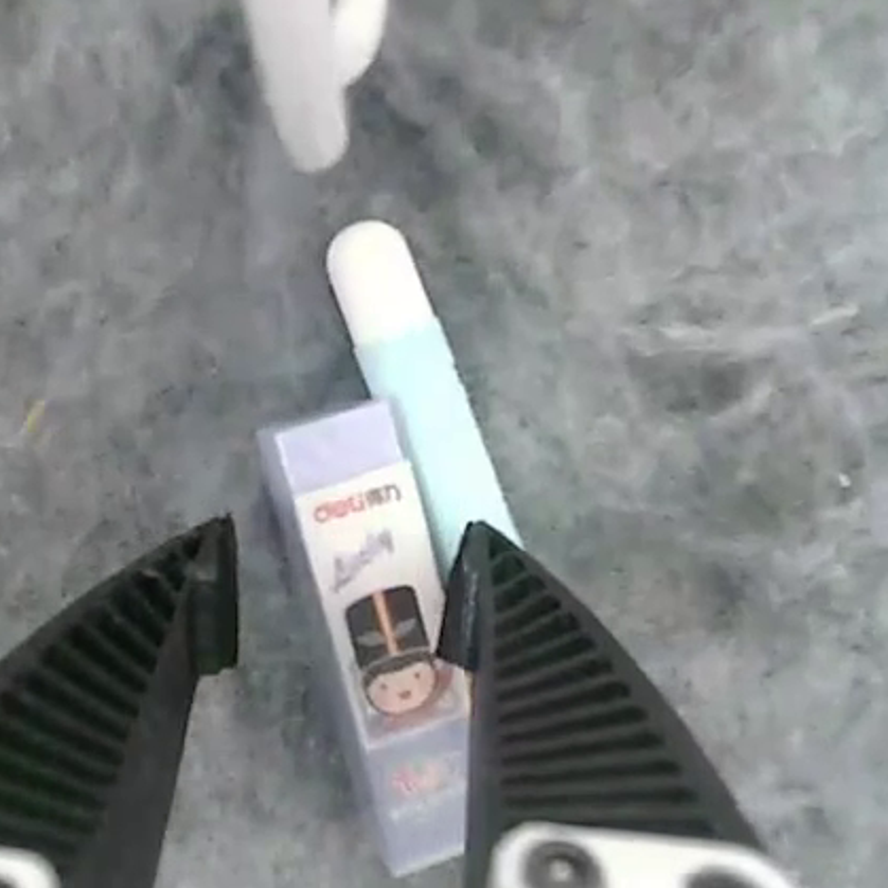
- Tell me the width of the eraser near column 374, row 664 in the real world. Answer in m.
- 0.019 meters
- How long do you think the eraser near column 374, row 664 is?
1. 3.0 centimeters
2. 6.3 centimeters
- 2. 6.3 centimeters
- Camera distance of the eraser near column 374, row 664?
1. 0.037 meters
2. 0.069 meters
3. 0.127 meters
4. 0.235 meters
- 3. 0.127 meters
